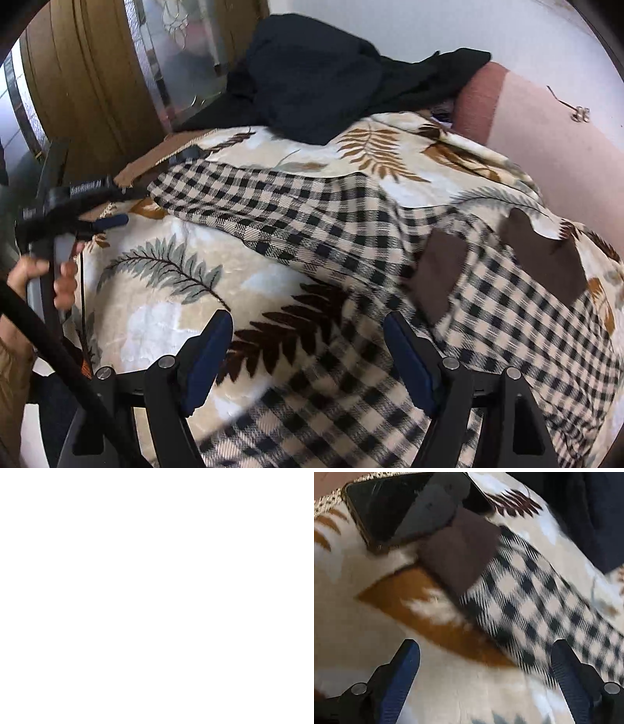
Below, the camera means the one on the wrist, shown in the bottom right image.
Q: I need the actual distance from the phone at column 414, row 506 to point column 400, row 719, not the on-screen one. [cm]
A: 16.5 cm.
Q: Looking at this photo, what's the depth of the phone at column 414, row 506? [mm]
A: 183 mm.
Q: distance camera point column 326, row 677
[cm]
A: 10.6 cm.
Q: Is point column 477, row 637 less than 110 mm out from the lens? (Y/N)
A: N.
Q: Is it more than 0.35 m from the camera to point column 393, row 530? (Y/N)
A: N.
